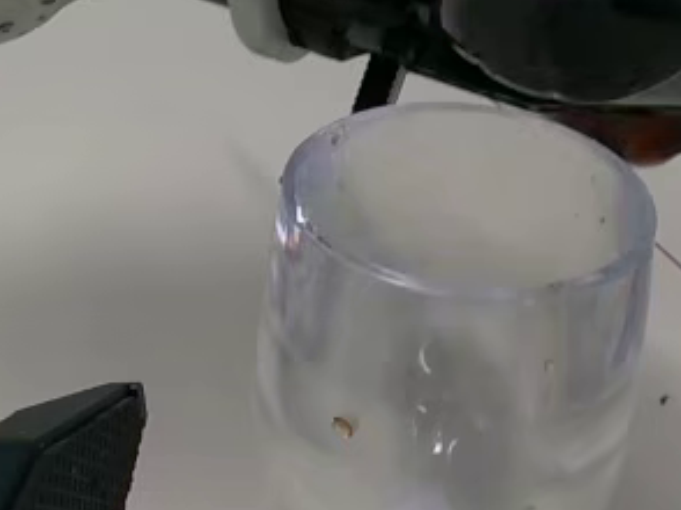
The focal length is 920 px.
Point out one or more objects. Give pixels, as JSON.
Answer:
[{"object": "dark drink", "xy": [647, 59]}]

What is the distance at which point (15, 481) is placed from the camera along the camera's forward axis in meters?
0.07

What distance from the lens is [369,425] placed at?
0.14 m

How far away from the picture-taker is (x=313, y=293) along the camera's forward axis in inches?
5.46

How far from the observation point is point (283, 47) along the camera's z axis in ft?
0.82

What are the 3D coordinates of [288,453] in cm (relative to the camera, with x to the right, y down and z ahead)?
(-0.9, 3.5, 15.7)

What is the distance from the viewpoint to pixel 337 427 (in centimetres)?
14.5

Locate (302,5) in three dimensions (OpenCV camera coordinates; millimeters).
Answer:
(-9, -61, 230)

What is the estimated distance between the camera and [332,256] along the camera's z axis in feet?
0.43

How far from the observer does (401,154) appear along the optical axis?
16.2cm

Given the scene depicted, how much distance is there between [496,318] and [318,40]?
134mm

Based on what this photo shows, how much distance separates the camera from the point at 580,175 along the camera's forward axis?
0.16 metres
